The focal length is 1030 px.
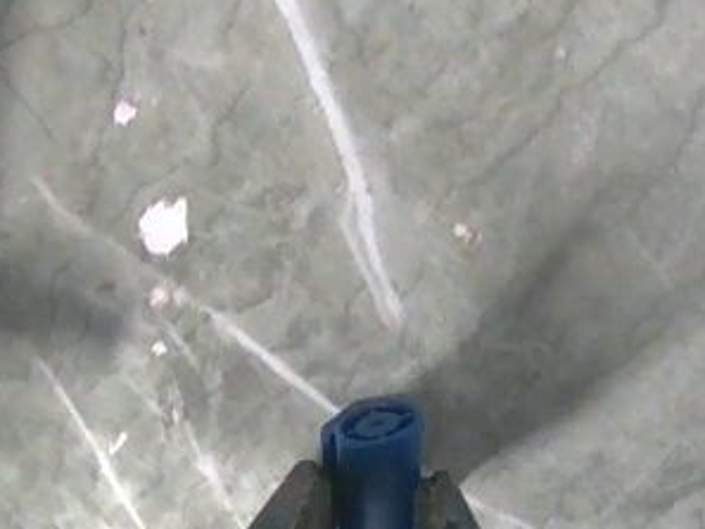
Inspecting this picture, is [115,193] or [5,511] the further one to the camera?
[5,511]

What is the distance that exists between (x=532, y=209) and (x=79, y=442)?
7.4cm

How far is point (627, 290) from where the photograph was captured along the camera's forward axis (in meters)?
0.14

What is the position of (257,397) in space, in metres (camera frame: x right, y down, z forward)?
(-0.013, 0.019, 0.146)

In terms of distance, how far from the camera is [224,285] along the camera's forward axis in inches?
5.43

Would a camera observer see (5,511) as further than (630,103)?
Yes

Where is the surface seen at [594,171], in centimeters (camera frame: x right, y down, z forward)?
(3.0, -1.1, 12.8)

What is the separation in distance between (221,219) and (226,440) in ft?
0.12

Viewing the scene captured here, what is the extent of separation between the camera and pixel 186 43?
124 millimetres

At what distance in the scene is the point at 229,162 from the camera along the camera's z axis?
130 mm

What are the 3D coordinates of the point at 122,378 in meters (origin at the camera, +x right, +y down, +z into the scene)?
(-0.032, 0.016, 0.146)

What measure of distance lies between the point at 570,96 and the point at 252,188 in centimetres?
4.1

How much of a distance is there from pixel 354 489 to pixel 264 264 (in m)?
0.03

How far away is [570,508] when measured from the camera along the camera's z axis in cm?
15.2

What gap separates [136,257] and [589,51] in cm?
6.3

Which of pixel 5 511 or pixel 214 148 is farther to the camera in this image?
pixel 5 511

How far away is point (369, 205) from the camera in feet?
0.43

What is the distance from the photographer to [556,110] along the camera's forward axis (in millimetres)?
125

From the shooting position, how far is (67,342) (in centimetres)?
14.4

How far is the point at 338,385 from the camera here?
5.68 inches
